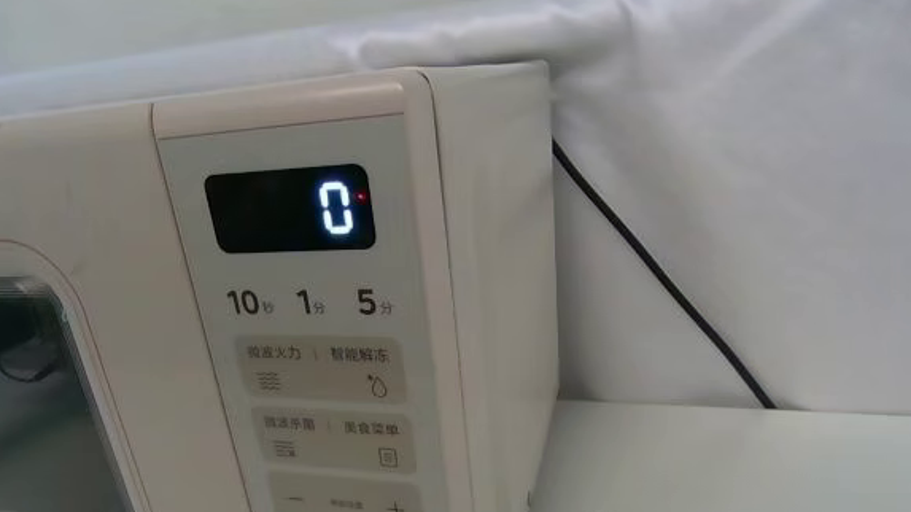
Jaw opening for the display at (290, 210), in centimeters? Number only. 2.4
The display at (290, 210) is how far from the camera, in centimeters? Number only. 18.2
